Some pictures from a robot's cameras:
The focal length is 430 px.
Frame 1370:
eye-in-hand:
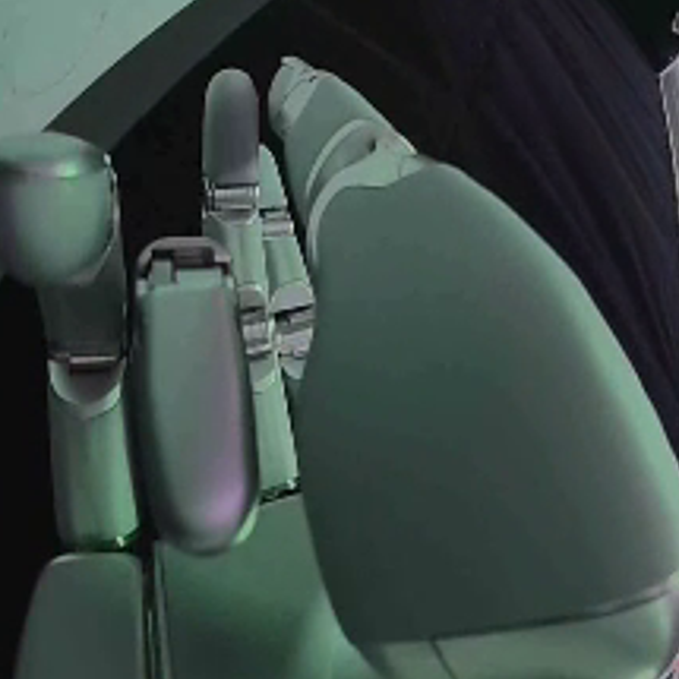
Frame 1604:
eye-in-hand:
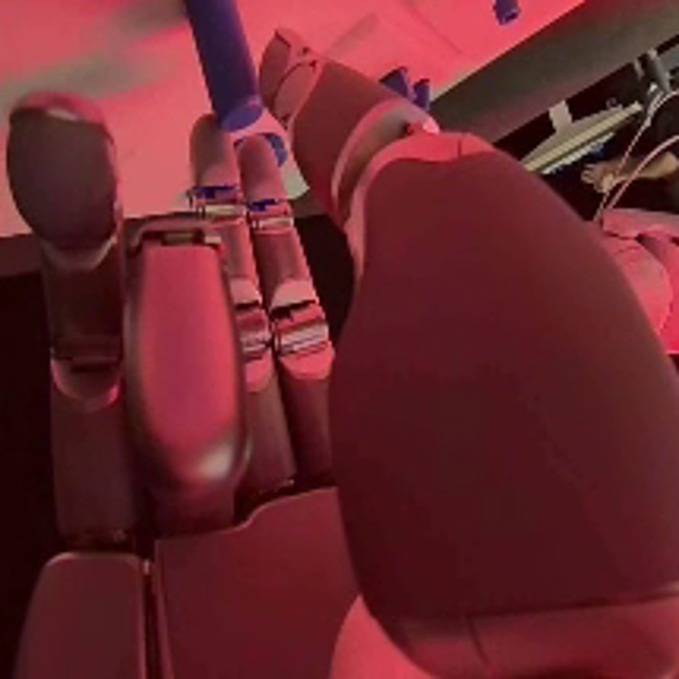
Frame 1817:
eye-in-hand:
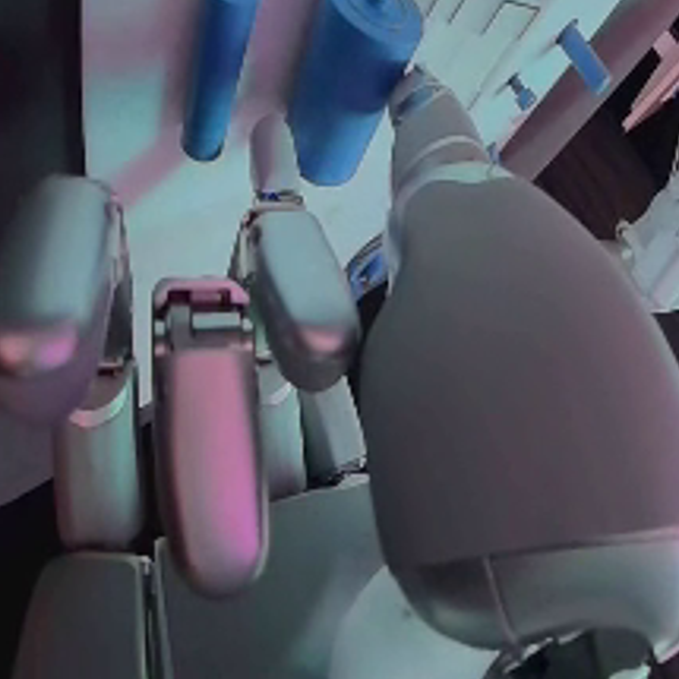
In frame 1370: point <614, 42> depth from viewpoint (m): 1.79
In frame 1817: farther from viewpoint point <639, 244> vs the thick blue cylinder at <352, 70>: point <639, 244>
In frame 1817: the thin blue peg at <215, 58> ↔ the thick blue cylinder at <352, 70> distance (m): 0.04
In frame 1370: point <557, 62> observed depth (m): 1.29
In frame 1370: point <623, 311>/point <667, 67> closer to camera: point <623, 311>
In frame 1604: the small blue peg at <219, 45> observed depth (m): 0.11
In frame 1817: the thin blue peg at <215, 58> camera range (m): 0.09
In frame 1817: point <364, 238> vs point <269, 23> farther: point <364, 238>
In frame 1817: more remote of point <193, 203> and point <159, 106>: point <193, 203>
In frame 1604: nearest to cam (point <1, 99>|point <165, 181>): point <1, 99>
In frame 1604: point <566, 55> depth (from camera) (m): 0.35
